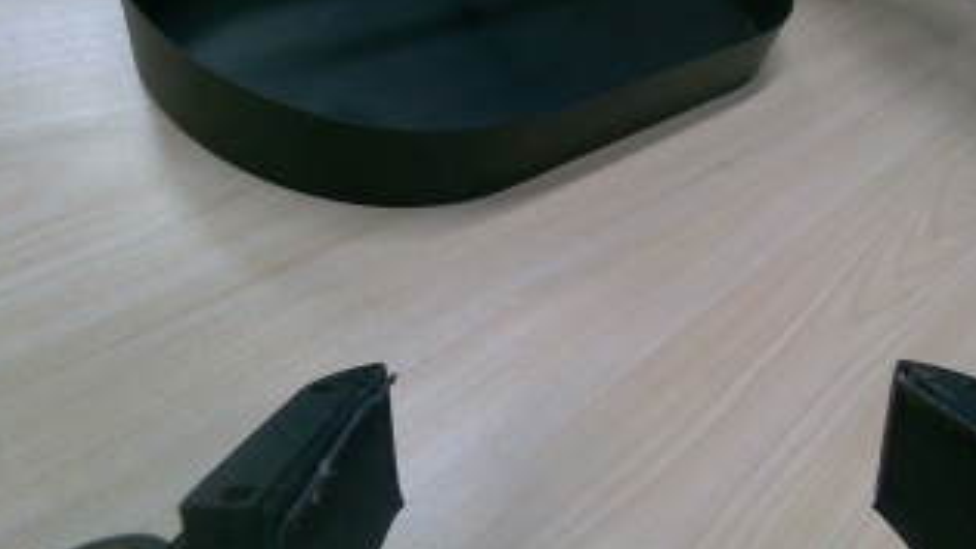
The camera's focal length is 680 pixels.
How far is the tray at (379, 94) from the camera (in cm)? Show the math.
Physical size: about 21.5 cm
Edges: (153, 96), (720, 96)
Size in pixels = 720 - 153 = 567 px
Depth = focal length * physical size / size in pixels = 680 * 21.5 / 567 = 25.8 cm
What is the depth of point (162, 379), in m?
0.157
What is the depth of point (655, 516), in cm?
17.5
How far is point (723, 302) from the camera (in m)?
0.228
